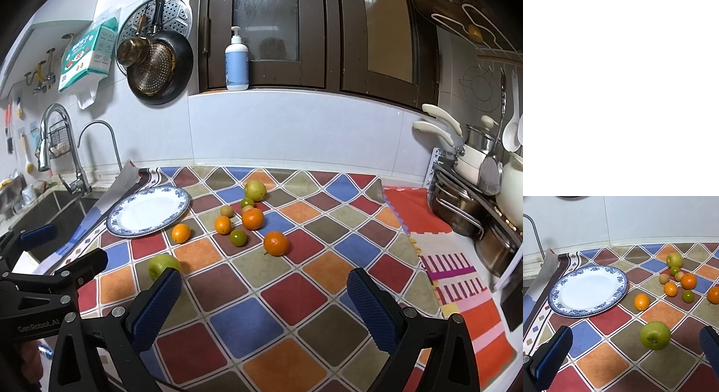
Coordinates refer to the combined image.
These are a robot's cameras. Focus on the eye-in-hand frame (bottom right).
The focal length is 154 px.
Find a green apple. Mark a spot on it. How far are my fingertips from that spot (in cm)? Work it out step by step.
Where the fingertips would meet: pixel (635, 323), depth ≈ 13.1 cm
Green apple: pixel (655, 335), depth ≈ 22.4 cm
Ahead = object depth - fingertip depth = 22.4 - 13.1 = 9.3 cm
Right of the fingertips ≈ 3.1 cm
Down from the fingertips ≈ 4.5 cm
Total distance = √(ahead² + right² + down²) = √(9.3² + 3.1² + 4.5²) = 10.8 cm
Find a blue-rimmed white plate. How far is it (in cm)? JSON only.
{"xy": [588, 291], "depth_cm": 39.2}
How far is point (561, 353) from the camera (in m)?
0.083
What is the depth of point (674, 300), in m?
0.345
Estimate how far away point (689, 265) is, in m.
0.467
